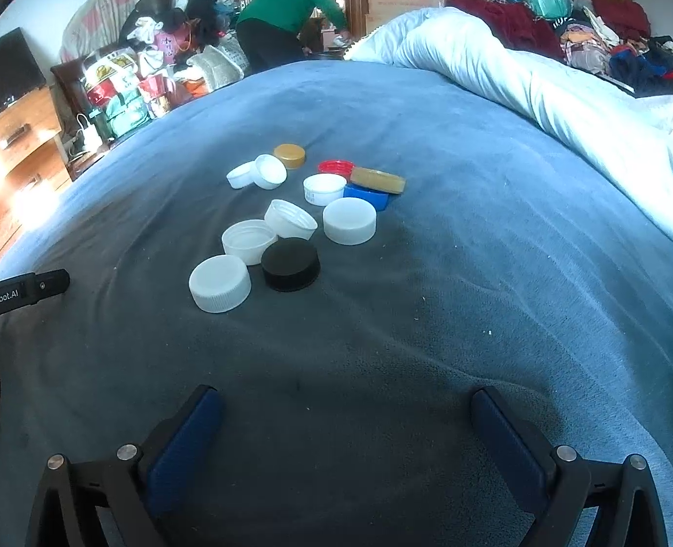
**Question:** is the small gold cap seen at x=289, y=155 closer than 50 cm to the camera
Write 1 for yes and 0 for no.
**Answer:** 1

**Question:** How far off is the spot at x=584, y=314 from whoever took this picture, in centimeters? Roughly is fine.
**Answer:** 13 cm

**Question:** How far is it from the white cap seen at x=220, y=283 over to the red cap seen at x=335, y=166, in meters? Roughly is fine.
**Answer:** 0.14 m

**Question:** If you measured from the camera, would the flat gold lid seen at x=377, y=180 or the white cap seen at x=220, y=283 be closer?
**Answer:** the white cap

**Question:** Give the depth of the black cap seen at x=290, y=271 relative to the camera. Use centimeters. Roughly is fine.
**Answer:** 14 cm

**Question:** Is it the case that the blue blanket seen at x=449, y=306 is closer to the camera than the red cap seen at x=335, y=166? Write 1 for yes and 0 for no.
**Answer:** 1

